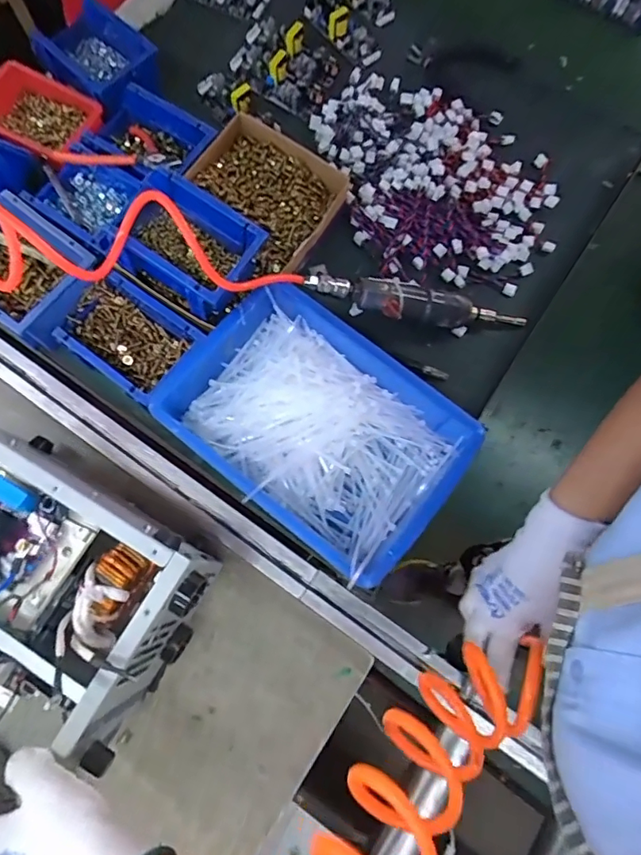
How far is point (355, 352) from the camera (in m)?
0.505
